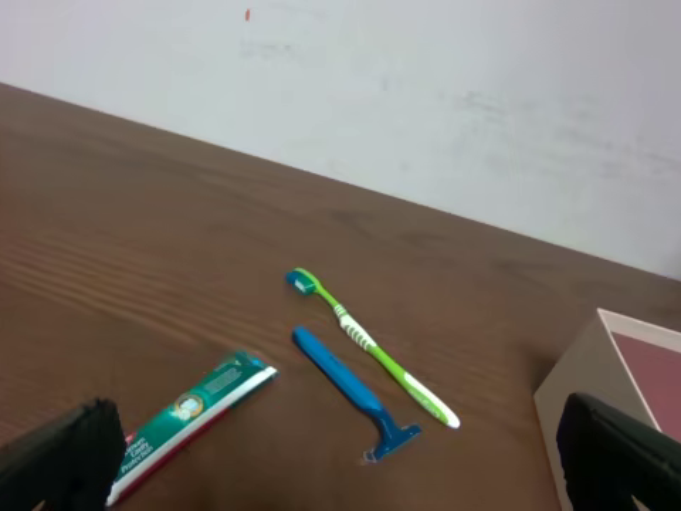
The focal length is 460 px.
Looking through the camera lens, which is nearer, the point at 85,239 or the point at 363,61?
the point at 85,239

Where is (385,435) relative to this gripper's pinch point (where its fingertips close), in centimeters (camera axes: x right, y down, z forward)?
(3.1, 7.9, 19.5)

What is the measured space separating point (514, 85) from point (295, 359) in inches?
16.01

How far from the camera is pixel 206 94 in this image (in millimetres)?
583

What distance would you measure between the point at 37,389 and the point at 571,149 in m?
0.58

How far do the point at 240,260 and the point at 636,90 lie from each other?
471 mm

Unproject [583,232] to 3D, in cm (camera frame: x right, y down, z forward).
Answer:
(32.0, -3.1, 61.1)

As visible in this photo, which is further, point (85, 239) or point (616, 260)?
point (616, 260)

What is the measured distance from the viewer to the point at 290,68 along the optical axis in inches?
21.83

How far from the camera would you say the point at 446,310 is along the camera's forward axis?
43.4cm

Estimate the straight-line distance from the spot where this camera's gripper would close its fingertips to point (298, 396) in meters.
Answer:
0.22

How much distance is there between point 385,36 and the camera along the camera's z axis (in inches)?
20.57

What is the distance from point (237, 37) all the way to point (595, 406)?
0.57 meters

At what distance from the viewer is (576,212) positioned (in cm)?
59.9

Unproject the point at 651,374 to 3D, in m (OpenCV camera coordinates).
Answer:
(0.222, 0.085, 0.330)

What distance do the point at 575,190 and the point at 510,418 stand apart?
1.181 ft

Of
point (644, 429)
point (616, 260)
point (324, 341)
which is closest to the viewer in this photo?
point (644, 429)

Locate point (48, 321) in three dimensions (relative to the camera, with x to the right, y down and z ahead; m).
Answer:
(-0.197, 0.045, 0.304)

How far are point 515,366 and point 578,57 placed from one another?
350mm

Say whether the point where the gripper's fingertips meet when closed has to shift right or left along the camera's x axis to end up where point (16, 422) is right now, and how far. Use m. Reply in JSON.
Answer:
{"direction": "left", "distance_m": 0.172}

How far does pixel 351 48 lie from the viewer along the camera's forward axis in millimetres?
534

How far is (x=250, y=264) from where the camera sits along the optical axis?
16.39 inches

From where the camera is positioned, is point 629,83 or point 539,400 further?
point 629,83

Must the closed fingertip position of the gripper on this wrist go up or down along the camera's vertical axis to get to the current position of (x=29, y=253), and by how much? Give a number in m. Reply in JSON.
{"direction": "up", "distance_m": 0.036}

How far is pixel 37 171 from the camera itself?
0.46 m

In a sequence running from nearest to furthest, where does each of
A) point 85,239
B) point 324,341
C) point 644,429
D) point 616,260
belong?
1. point 644,429
2. point 324,341
3. point 85,239
4. point 616,260

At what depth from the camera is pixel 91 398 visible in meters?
0.27
